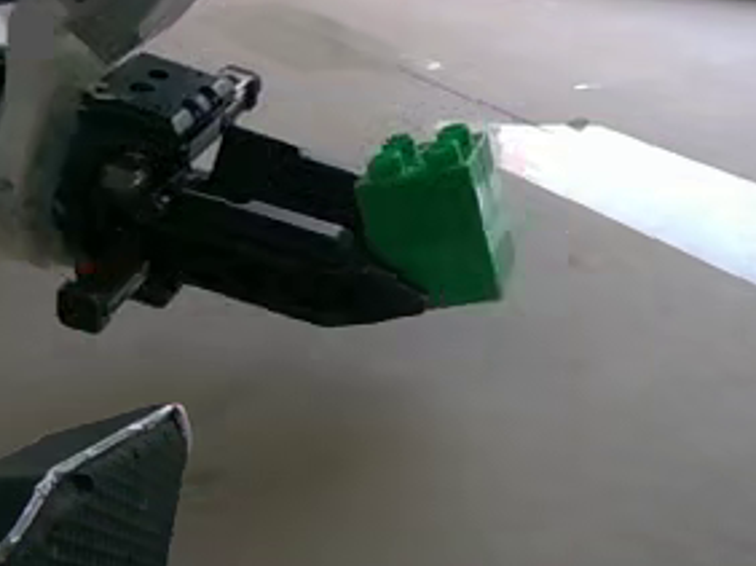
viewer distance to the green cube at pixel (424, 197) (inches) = 10.1
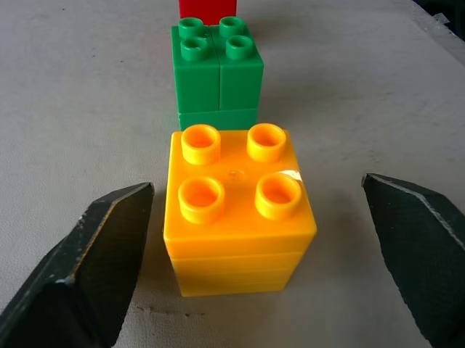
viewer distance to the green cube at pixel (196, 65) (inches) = 4.0
